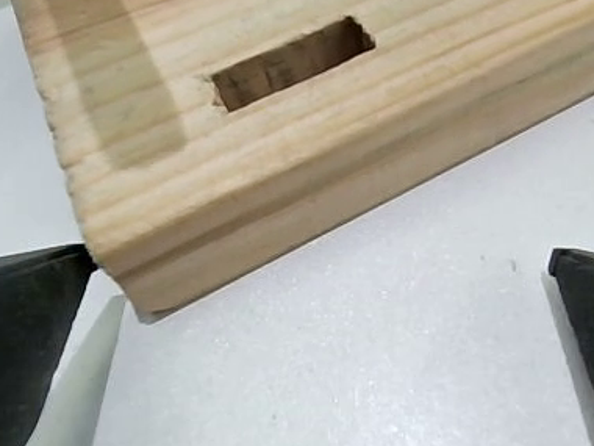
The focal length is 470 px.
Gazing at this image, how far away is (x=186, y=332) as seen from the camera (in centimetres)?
10.8

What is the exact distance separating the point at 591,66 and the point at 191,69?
97 mm

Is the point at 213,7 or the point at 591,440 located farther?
the point at 213,7

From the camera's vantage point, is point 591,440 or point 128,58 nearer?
point 591,440

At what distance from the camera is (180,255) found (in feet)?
0.320

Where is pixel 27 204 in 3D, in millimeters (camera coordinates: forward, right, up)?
(139, -76, 5)

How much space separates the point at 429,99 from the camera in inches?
3.75

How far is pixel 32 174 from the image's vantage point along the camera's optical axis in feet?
0.478

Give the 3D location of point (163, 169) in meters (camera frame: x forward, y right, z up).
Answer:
(0.094, -0.026, 0.010)

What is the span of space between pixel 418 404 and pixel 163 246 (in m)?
0.058

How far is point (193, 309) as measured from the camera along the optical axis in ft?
0.363

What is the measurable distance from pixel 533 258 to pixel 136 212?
0.085 metres

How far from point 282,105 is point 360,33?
0.028 m

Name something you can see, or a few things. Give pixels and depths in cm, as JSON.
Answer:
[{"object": "seat board", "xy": [485, 30], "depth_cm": 10.2}]

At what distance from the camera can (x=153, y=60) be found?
0.113 metres

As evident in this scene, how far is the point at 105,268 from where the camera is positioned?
0.091 metres

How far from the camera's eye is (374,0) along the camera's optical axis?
112 mm
